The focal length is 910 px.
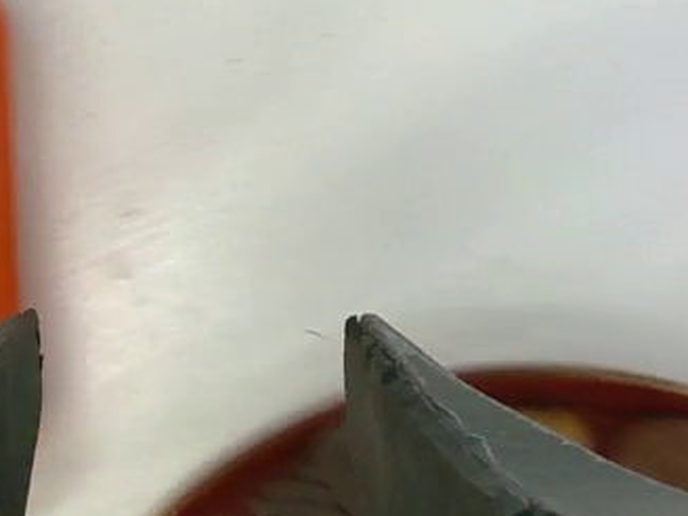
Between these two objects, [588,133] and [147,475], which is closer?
[147,475]

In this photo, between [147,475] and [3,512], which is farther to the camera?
[147,475]

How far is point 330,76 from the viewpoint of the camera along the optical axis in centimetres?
30.7

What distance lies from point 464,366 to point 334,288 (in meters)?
0.05

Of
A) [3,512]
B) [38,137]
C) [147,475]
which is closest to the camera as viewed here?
[3,512]

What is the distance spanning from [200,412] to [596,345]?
122 millimetres

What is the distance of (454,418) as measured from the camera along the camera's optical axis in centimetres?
10.1

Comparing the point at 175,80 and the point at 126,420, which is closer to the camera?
the point at 126,420

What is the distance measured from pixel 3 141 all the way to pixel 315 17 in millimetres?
115

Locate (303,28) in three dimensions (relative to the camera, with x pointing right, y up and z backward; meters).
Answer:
(-0.015, 0.079, -0.310)

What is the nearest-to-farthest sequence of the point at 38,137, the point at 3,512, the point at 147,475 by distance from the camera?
the point at 3,512 < the point at 147,475 < the point at 38,137

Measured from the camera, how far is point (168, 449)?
0.28 m

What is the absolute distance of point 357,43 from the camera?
0.31m

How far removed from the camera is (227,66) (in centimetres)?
30.8

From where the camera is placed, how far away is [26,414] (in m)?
0.14

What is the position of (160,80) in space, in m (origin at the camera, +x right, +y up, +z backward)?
(-0.064, 0.061, -0.306)

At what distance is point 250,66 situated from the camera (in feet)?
1.01

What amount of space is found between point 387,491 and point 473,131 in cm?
19.4

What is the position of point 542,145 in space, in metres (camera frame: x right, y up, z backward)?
(0.062, 0.036, -0.302)

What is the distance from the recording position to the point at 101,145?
0.990 ft

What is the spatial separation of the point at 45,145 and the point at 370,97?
0.11 meters

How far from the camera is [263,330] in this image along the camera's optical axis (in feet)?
0.95

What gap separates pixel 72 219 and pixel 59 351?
0.04 m
